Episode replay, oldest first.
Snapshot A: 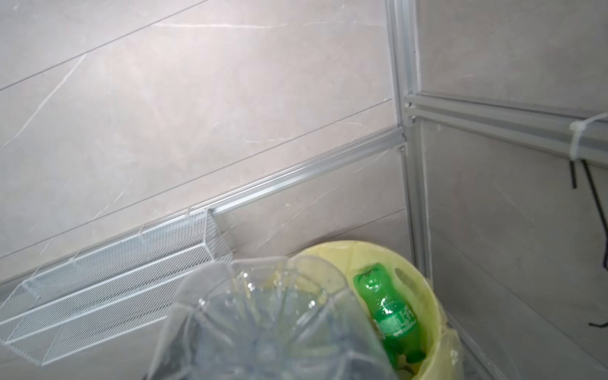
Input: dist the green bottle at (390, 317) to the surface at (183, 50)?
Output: Roughly 53.5 cm.
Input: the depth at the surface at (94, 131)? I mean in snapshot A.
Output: Maybe 39.9 cm.
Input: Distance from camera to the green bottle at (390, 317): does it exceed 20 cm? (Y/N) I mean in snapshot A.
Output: Y
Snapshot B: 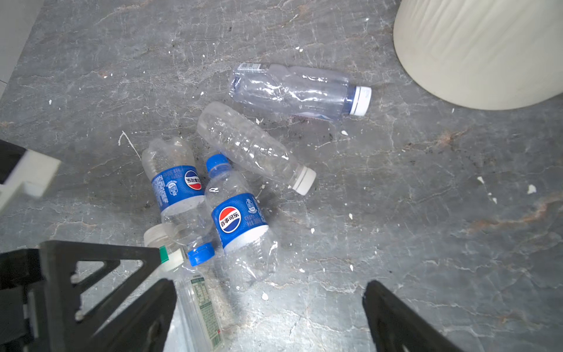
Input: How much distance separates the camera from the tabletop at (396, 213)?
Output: That's 23.9 cm.
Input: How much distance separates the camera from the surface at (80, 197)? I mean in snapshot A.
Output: Maybe 43.6 cm.
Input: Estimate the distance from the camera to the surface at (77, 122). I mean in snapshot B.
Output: It's roughly 36.8 cm from the lens.
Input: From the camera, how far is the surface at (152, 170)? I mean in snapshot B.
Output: I'd say 24.9 cm.
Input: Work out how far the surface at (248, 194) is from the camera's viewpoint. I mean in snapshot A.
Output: Depth: 50.9 cm.
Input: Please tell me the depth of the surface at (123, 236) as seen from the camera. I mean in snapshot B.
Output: 30.1 cm or so.
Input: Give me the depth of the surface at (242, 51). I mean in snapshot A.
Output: Its depth is about 41.6 cm.
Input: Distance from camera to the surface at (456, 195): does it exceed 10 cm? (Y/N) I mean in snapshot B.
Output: Y
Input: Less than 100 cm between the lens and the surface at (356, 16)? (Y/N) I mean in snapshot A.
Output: Y
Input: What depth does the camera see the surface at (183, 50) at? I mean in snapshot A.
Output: 39.1 cm, roughly.
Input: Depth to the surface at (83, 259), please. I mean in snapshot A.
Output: The surface at (83, 259) sits about 45.4 cm away.
